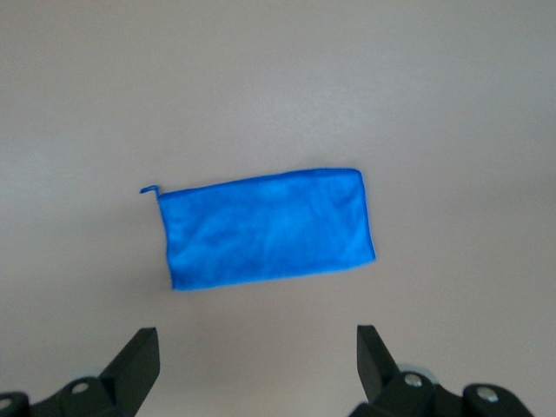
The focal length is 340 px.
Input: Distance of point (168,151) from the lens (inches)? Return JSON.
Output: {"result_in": 18.3}
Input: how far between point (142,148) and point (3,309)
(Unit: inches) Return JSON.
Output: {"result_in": 12.7}
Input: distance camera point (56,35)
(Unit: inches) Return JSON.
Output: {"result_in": 17.1}
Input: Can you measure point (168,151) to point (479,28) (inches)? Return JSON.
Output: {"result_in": 17.6}
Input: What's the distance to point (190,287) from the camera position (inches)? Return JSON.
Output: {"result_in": 19.0}
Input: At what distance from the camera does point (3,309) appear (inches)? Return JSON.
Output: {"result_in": 19.5}
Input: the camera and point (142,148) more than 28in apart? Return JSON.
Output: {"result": false}
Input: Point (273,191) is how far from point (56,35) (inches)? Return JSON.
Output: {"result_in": 13.7}
